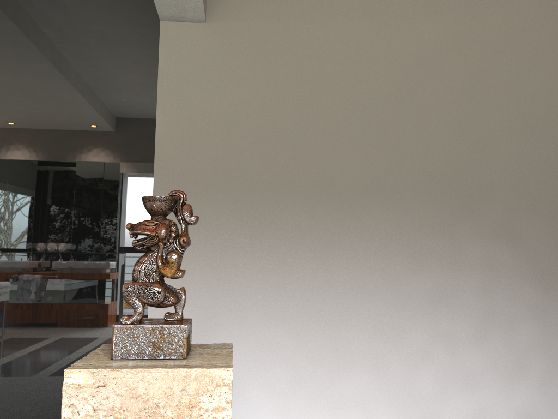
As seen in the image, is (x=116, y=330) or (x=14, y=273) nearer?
(x=116, y=330)

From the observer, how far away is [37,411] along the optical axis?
2568 millimetres

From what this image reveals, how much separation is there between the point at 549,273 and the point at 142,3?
2.92 m

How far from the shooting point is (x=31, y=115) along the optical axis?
2.74 metres

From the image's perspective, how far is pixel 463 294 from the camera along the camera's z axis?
285 centimetres

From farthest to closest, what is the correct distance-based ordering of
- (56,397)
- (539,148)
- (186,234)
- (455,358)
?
1. (539,148)
2. (455,358)
3. (56,397)
4. (186,234)

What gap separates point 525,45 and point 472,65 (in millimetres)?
386

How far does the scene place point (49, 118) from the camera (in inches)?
108

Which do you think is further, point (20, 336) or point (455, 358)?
point (455, 358)

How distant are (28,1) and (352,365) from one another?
2.81 meters

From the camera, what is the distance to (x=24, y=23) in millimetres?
2795

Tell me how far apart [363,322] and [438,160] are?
1073mm

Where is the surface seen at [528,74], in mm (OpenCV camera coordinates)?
(1570, -819, 3043)

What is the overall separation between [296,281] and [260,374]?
1.80 feet

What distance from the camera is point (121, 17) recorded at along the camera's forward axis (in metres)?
2.85

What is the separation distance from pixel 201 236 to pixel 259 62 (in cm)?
109

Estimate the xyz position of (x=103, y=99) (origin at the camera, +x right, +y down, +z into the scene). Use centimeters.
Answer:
(-101, -61, 279)

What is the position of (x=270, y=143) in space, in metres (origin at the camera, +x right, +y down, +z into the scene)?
(-0.05, -0.36, 2.85)

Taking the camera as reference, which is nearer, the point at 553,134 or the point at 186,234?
the point at 186,234

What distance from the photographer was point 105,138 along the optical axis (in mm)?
2762

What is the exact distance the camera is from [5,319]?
8.55 ft

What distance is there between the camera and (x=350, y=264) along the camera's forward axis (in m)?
2.81

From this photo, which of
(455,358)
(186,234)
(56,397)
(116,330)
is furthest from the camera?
(455,358)
